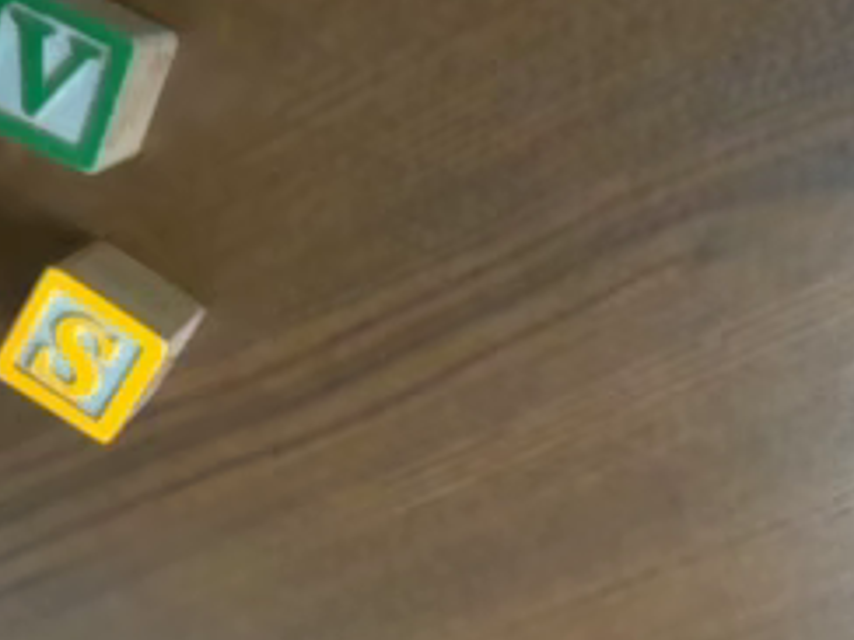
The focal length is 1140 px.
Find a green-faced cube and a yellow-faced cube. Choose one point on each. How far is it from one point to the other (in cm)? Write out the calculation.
Green-faced cube: pixel (71, 61), depth ≈ 22.7 cm
Yellow-faced cube: pixel (103, 326), depth ≈ 24.9 cm
Offset in the image plane ≈ 5.1 cm
Depth offset = 24.9 - 22.7 = 2.2 cm
Straight-line distance = √(offset in the image plane² + depth offset²) = √(5.1² + 2.2²) = 5.6 cm
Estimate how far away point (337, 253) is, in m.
0.27
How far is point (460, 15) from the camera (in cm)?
24.9
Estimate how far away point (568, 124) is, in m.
0.26
